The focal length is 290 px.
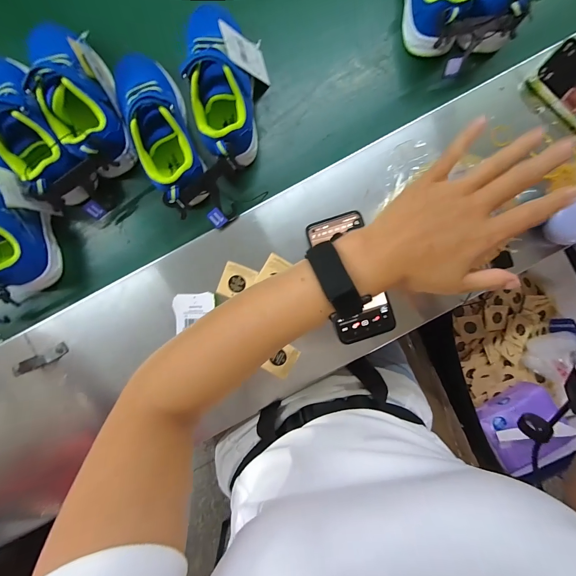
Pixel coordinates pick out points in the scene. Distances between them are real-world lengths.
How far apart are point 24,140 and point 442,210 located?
1.605 ft

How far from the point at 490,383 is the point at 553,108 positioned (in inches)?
18.59

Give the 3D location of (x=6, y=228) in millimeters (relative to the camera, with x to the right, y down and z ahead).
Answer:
(-337, -71, 350)

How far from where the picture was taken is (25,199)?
358 millimetres

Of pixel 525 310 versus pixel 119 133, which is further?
pixel 525 310

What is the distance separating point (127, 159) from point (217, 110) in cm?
13.7

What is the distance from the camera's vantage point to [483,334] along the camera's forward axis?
1.841 ft

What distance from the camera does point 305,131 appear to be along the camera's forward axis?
0.396 meters

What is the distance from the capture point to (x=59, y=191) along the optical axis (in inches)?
13.86

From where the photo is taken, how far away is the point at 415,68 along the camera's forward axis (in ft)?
1.330

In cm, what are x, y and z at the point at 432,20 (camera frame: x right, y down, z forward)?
(17.9, -32.9, 34.7)

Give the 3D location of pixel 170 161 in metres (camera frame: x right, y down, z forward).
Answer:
(-0.156, -0.169, 0.385)

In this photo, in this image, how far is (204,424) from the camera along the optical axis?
0.546 metres

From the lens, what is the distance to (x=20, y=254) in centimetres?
36.2

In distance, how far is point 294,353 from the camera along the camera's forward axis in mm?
377

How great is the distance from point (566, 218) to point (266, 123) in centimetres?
39.5

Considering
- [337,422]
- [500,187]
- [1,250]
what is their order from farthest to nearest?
[1,250] > [337,422] > [500,187]

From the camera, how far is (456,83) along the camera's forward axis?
40.7 cm

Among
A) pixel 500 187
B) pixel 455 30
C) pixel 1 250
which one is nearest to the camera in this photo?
pixel 500 187

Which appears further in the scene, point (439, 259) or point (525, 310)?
point (525, 310)

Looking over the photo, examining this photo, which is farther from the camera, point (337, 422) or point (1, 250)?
point (1, 250)

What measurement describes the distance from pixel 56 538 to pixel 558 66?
657 mm

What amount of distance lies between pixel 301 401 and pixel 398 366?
17.7cm
